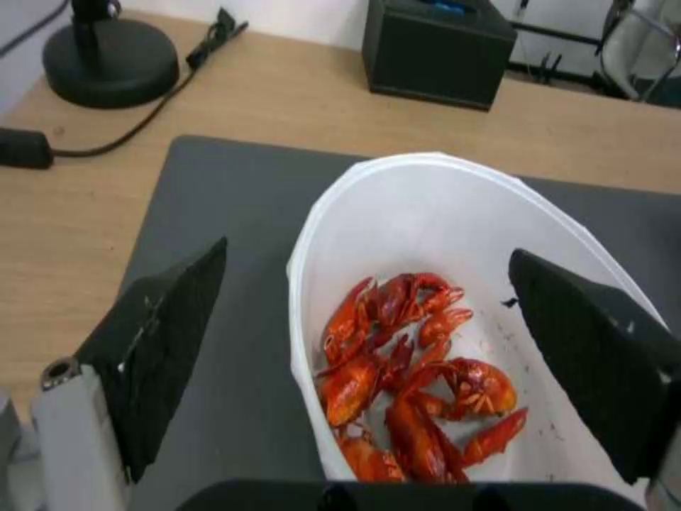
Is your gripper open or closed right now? Open.
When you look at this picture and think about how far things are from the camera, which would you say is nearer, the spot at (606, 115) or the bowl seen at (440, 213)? The bowl seen at (440, 213).
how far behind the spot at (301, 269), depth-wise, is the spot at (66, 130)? 17.2 centimeters.
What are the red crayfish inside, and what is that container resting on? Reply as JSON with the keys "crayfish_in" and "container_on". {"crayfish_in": "white tub", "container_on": "dark grey mat"}
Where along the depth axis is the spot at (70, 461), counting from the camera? 5.9 centimeters.
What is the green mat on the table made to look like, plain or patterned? The mat is dark grey, not green, and plain.
